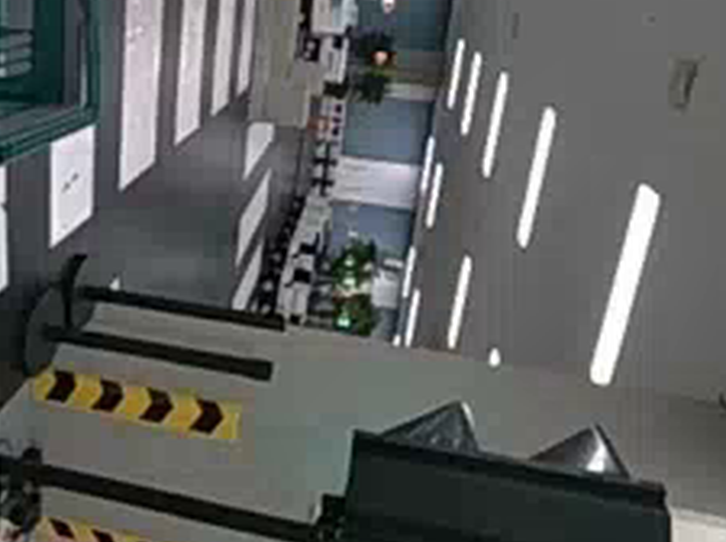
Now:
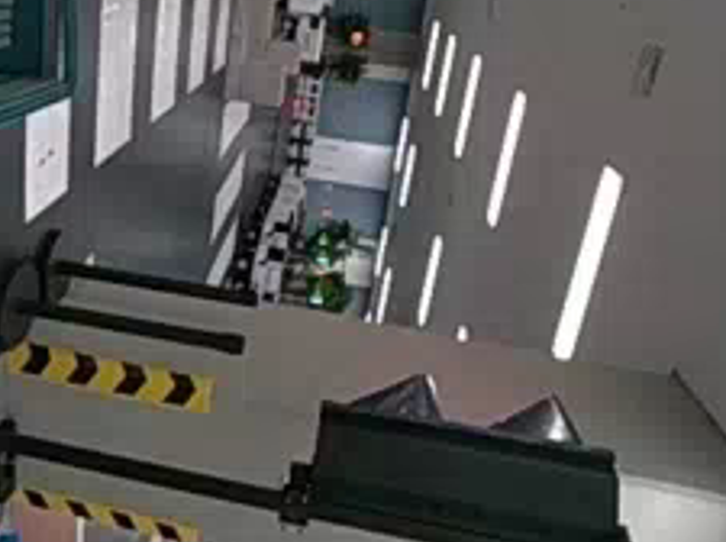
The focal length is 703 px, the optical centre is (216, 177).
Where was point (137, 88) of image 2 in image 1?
[160, 113]
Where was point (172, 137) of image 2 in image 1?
[197, 159]
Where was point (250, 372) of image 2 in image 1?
[278, 398]
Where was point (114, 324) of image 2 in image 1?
[141, 350]
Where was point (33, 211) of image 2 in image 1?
[58, 236]
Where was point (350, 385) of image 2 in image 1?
[381, 412]
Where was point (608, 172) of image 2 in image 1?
[644, 191]
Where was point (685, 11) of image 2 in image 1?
[721, 24]
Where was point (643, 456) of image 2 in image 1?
[692, 487]
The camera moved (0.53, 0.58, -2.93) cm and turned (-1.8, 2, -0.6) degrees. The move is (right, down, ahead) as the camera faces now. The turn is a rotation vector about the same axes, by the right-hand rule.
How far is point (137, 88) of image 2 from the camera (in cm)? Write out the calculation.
In image 1: (160, 113)
Lens distortion: small
With the camera's turn undone = (160, 113) rotated by (1.8, -2, 0.6) degrees = (136, 90)
Disparity in y = 90 - 88 = 2 px, too small to triangulate
Depth by eye: about 381.7 cm
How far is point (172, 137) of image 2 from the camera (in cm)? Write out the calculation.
In image 1: (197, 159)
Lens distortion: small
With the camera's turn undone = (197, 159) rotated by (1.8, -2, 0.6) degrees = (173, 137)
Disparity in x = 173 - 172 = 1 px, too small to triangulate
Depth by eye: about 488.1 cm
